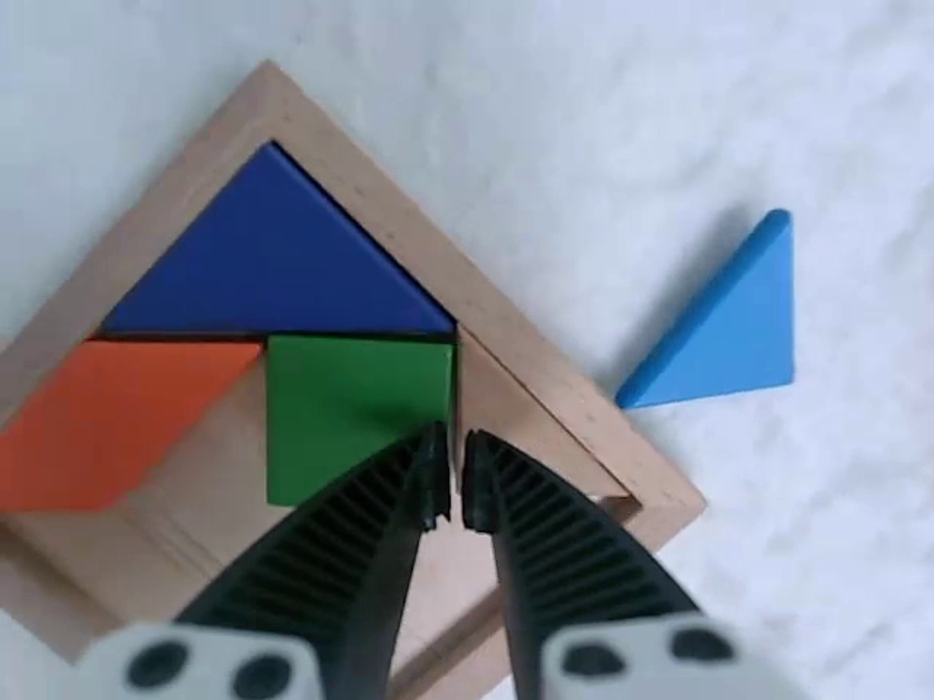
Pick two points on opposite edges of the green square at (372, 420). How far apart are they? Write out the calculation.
Actual size ≈ 3.6 cm
Edges: (267, 420), (451, 420)
Size in the image = 451 - 267 = 184 px
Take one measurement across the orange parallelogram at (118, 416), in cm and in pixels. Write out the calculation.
Actual size ≈ 2.6 cm
Edges: (63, 361), (161, 459)
Size in the image = √((161 - 63)² + (459 - 361)²) = 139 px
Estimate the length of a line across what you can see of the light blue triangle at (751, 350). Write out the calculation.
Actual size ≈ 2.6 cm
Edges: (692, 298), (789, 384)
Size in the image = √((789 - 692)² + (384 - 298)²) = 130 px
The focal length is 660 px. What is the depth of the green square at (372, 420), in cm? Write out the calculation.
Distance from the camera = focal length × actual size / size in the image = 660 × 3.6 / 184 = 12.9 cm
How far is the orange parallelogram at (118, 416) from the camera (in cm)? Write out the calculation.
Distance from the camera = focal length × actual size / size in the image = 660 × 2.6 / 139 = 12.3 cm
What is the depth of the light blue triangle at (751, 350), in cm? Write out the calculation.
Distance from the camera = focal length × actual size / size in the image = 660 × 2.6 / 130 = 13.2 cm
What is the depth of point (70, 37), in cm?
13.0
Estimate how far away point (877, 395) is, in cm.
14.7
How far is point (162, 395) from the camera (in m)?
0.13
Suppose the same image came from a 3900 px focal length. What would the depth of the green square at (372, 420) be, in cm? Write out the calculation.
Distance from the camera = focal length × actual size / size in the image = 3900 × 3.6 / 184 = 76.3 cm
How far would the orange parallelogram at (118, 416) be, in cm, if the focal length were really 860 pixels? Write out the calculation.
Distance from the camera = focal length × actual size / size in the image = 860 × 2.6 / 139 = 16.1 cm
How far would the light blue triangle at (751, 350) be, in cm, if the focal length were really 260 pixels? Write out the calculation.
Distance from the camera = focal length × actual size / size in the image = 260 × 2.6 / 130 = 5.2 cm
